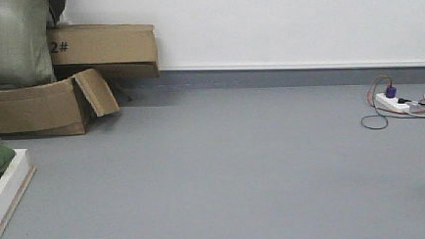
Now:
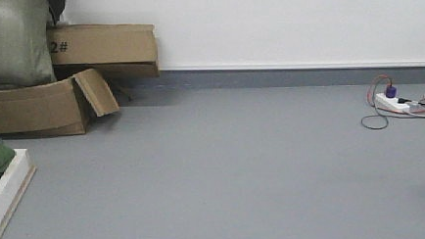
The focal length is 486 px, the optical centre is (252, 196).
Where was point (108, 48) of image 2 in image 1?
[108, 48]
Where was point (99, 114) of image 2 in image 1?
[99, 114]
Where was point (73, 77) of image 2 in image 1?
[73, 77]
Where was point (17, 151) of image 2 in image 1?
[16, 151]
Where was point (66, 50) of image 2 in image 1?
[66, 50]
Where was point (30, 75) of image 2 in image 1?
[30, 76]
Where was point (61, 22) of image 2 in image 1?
[61, 22]
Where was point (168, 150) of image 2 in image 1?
[168, 150]
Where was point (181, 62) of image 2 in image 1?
[181, 62]
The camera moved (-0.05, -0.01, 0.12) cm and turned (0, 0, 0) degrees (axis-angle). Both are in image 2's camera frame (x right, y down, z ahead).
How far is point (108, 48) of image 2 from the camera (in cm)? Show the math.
In image 1: (108, 48)
Lens distortion: small
With the camera's turn undone = (108, 48) rotated by (0, 0, 0) degrees = (108, 48)
Shift in x = 108 − 108 = 0 px, too small to triangulate
Estimated depth ≈ 231.5 cm
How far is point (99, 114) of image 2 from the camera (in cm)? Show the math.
In image 1: (99, 114)
Lens distortion: small
With the camera's turn undone = (99, 114) rotated by (0, 0, 0) degrees = (99, 114)
Shift in x = 99 − 99 = 0 px, too small to triangulate
Estimated depth ≈ 219.4 cm
